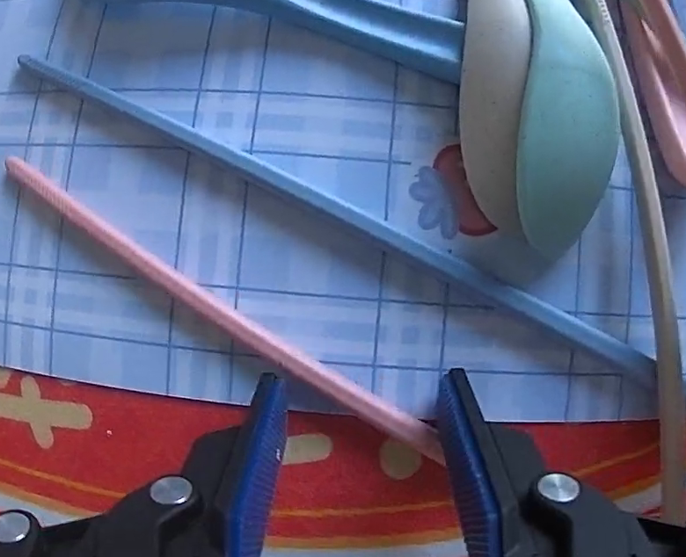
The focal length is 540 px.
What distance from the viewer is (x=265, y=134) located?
0.14 metres

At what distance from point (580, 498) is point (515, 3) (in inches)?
4.29

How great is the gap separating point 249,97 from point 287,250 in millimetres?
42

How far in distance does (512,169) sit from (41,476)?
0.15 m

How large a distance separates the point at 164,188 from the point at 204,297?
31 mm

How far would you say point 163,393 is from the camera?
0.13 meters

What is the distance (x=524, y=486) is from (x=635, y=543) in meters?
0.02

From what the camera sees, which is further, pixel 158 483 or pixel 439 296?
pixel 439 296

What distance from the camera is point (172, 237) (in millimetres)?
135

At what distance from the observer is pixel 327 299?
0.441ft

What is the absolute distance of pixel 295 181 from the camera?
13.3 centimetres

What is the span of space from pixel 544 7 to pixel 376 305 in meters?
0.09

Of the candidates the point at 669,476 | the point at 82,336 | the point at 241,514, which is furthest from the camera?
the point at 82,336

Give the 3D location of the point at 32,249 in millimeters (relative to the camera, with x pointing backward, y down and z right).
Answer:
(-136, -8, -88)

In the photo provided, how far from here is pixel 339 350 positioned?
13.4 centimetres

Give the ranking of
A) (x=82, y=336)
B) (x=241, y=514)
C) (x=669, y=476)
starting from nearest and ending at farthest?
1. (x=241, y=514)
2. (x=669, y=476)
3. (x=82, y=336)

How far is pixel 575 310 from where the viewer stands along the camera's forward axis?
0.13 metres

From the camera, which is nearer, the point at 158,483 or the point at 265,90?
the point at 158,483

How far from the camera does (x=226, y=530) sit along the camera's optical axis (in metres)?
0.07

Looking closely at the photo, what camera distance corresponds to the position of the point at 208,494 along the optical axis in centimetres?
8.1

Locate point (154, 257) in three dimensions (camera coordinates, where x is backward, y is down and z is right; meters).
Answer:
(-0.134, -0.005, -0.049)

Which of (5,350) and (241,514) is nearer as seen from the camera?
(241,514)

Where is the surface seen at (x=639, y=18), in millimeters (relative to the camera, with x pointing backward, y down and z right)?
(-126, -75, 86)
